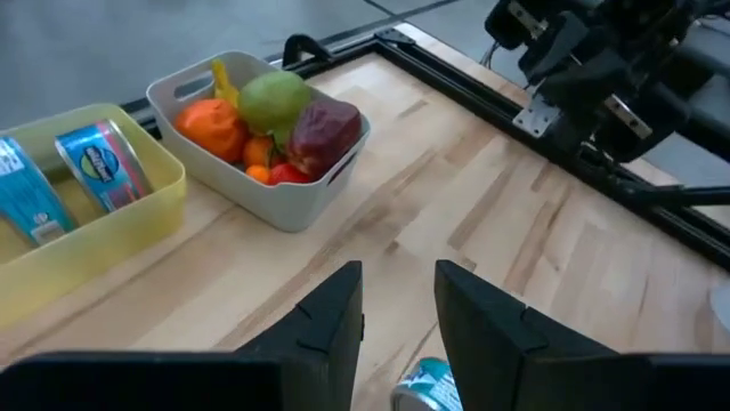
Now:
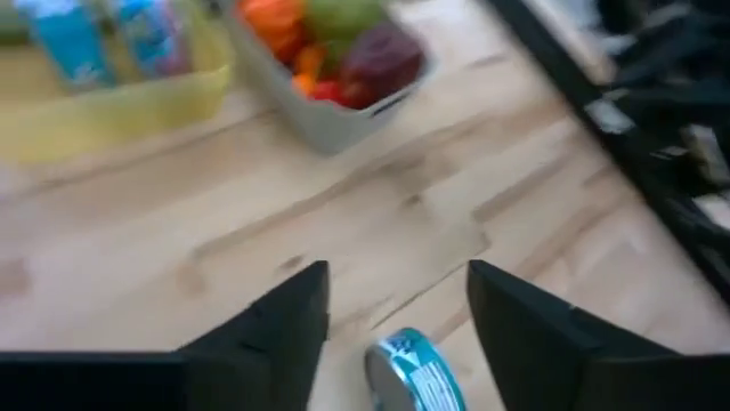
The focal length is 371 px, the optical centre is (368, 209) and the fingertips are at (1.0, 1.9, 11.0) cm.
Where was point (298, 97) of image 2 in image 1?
[256, 186]
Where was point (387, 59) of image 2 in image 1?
[328, 129]
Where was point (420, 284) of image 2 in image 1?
[426, 325]
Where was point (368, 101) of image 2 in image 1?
[323, 170]
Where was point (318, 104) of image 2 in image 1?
[277, 186]
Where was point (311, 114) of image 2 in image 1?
[273, 198]
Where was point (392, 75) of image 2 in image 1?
[337, 141]
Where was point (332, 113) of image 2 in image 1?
[292, 190]
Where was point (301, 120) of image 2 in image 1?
[265, 206]
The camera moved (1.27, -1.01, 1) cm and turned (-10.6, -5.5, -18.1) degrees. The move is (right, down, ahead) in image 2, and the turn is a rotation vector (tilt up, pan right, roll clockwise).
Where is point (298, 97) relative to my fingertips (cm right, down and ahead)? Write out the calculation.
Same point in image 1: (256, 186)
Lens distortion: small
Corrected for the turn = (256, 186) rotated by (10.6, 5.5, 18.1) degrees = (314, 89)
Disparity in x = 314 - 298 = 16 px
Pixels from centre = 314 - 368 = -54 px
Depth = (focal length * move right - pixels from centre * move ahead) / disparity = (371 * 1.27 - (-54) * 1) / 16 = (471.17 - (-54)) / 16 = 525.17 / 16 = 32.8 cm
Right of the camera = (x - centre x) * depth / focal length = (298 - 368) * 32.8 / 371 = -6.2 cm
Down from the camera = (y - centre y) * depth / focal length = (97 - 209) * 32.8 / 371 = -9.9 cm
Offset = (right, down, depth) - fingertips = (-6.2, -9.9, 32.8) - (1.0, 1.9, 11.0) = (-7.2, -11.8, 21.8) cm
Between the fingers? no
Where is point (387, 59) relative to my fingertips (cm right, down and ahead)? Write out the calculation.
Same point in image 1: (328, 129)
Lens distortion: small
Corrected for the turn = (328, 129) rotated by (10.6, 5.5, 18.1) degrees = (402, 51)
Disparity in x = 402 - 387 = 15 px
Pixels from centre = 402 - 368 = 34 px
Depth = (focal length * move right - pixels from centre * move ahead) / disparity = (371 * 1.27 - 34 * 1) / 15 = (471.17 - 34) / 15 = 437.17 / 15 = 29.1 cm
Right of the camera = (x - centre x) * depth / focal length = (387 - 368) * 29.1 / 371 = 1.5 cm
Down from the camera = (y - centre y) * depth / focal length = (59 - 209) * 29.1 / 371 = -11.8 cm
Offset = (right, down, depth) - fingertips = (1.5, -11.8, 29.1) - (1.0, 1.9, 11.0) = (0.5, -13.7, 18.1) cm
Between the fingers? no
